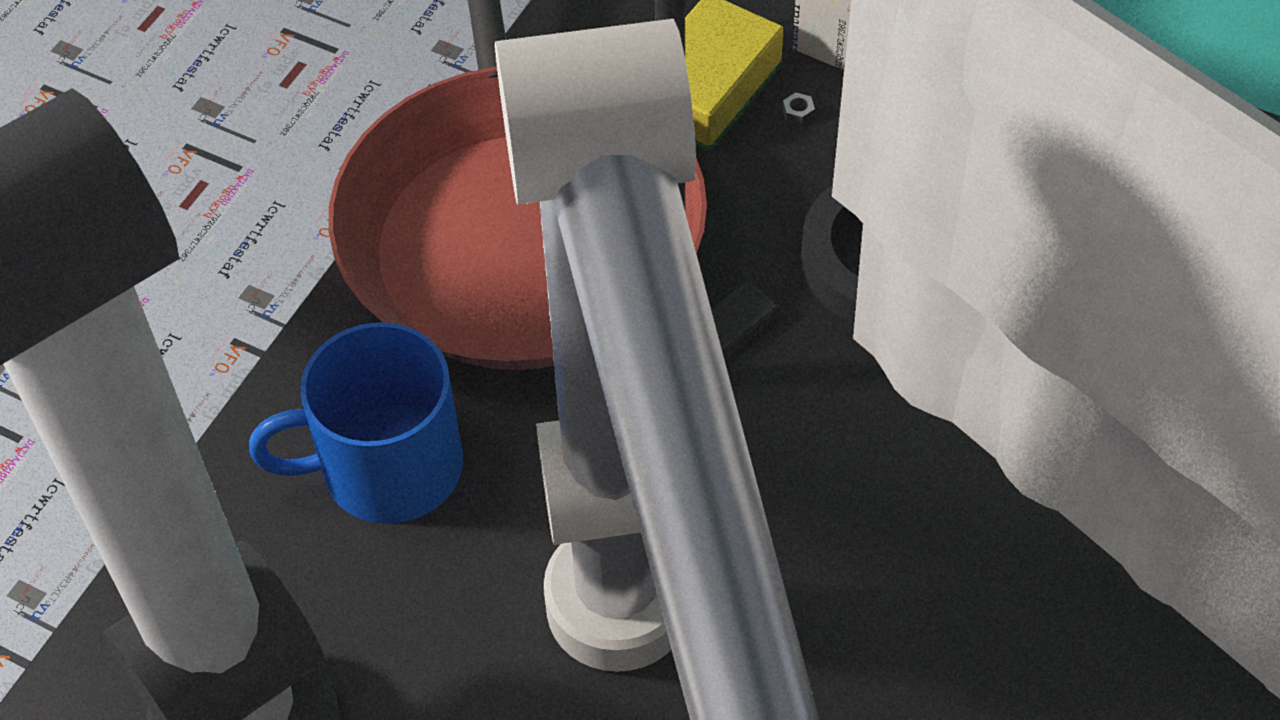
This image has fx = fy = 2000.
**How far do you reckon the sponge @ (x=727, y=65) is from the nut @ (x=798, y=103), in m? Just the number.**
0.06

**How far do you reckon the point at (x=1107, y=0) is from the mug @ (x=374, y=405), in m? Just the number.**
0.80

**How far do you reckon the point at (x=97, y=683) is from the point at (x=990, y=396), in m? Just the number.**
0.53

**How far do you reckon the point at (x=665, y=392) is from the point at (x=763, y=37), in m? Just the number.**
0.66

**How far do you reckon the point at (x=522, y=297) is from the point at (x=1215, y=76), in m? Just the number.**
0.74

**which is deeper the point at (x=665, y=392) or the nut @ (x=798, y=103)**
nut @ (x=798, y=103)

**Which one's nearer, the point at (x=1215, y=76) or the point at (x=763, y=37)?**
point at (x=763, y=37)

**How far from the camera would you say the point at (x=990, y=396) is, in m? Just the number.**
1.00

